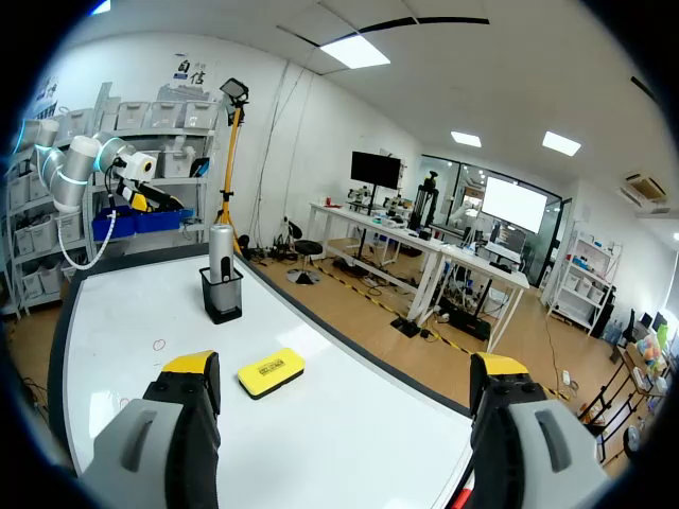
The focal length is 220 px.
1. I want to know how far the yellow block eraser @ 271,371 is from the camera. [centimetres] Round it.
30 cm.
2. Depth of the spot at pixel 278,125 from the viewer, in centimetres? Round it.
233 cm.
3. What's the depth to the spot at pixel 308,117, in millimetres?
2586 mm.
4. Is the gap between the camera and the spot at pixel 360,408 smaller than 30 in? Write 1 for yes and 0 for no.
1
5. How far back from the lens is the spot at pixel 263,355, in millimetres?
358 mm.
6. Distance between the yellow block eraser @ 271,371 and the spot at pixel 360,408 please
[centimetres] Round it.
15 cm.
